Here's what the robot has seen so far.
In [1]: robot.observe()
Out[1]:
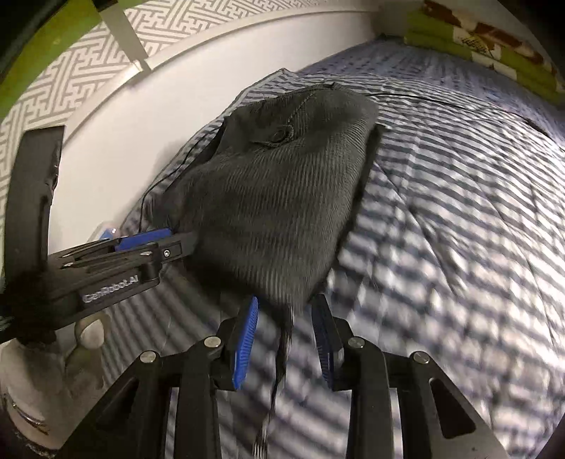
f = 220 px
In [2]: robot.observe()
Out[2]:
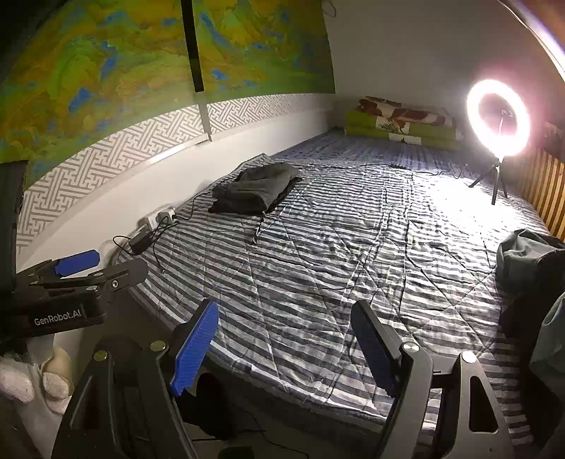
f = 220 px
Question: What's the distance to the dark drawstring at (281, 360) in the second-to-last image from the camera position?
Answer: 0.144 m.

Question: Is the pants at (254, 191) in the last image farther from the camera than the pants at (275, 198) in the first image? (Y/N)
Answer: Y.

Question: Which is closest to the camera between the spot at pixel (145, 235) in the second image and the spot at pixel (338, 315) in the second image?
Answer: The spot at pixel (338, 315) in the second image.

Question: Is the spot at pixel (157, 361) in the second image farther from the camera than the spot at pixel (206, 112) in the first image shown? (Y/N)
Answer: N.

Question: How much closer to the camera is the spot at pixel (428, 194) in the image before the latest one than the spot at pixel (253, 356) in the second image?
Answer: 0.106 m.

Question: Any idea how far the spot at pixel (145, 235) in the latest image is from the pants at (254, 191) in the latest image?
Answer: 0.362 m.

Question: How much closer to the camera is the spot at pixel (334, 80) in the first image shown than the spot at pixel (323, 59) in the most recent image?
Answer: 0.790 m.

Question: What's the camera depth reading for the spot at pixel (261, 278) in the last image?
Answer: 0.398 m.

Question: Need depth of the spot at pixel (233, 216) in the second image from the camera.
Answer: 0.603 m.

